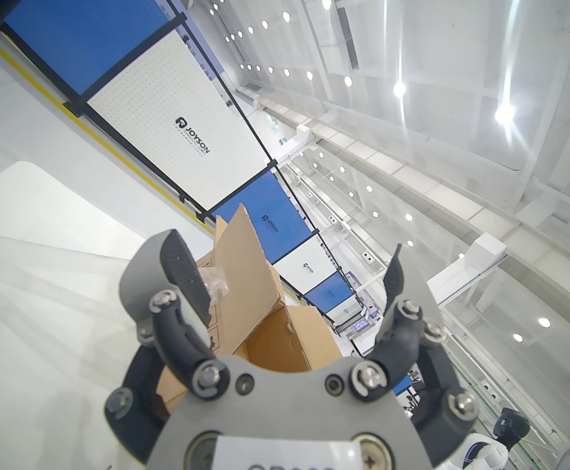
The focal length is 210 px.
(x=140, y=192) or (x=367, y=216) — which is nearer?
(x=140, y=192)

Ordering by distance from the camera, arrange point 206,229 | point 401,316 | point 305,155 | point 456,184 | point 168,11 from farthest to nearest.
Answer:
point 305,155
point 456,184
point 206,229
point 168,11
point 401,316

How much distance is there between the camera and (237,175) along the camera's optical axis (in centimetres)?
250.2

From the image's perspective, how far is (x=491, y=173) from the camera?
4.817 metres

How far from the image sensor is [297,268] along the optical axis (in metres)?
4.032

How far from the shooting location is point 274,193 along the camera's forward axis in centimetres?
287.3

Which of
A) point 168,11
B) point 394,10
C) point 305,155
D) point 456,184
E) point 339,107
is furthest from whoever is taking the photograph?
point 305,155

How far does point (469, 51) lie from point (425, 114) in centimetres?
165.7

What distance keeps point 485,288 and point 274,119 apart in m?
9.686

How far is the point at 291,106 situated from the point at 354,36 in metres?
3.913

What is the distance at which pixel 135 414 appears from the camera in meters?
0.061

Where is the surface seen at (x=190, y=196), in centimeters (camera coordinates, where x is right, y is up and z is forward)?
(-114.0, 45.5, 242.3)

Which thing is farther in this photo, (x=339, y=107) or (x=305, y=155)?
(x=305, y=155)

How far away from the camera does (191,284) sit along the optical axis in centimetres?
9.9

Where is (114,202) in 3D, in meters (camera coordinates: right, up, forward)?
(-1.239, 0.231, 1.449)

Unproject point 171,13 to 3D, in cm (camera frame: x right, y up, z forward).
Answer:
(-91.5, 171.2, 148.8)

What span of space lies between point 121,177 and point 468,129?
258.68 inches

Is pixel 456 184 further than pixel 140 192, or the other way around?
pixel 456 184

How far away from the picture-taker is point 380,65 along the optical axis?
525.8 centimetres

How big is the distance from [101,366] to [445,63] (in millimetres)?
6479

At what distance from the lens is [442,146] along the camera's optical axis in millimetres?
5387

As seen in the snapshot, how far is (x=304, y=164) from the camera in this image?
9.135 metres

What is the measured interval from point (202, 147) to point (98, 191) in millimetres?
1086
